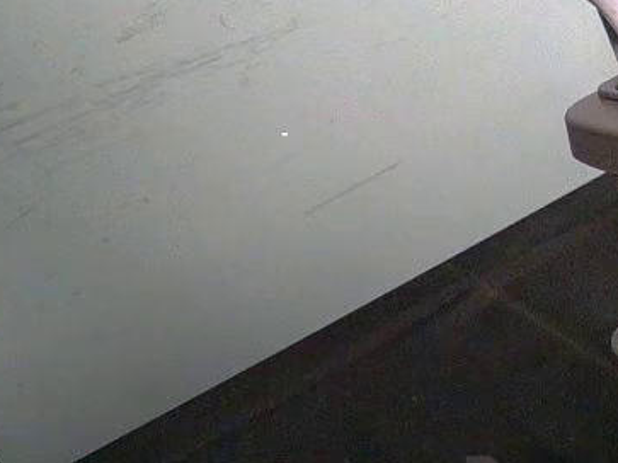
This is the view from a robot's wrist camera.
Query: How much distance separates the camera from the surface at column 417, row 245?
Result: Maybe 79.6 centimeters.
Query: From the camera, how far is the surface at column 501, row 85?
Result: The surface at column 501, row 85 sits about 76.5 centimeters away.
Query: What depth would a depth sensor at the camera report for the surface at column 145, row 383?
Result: It's about 73.9 centimeters away.
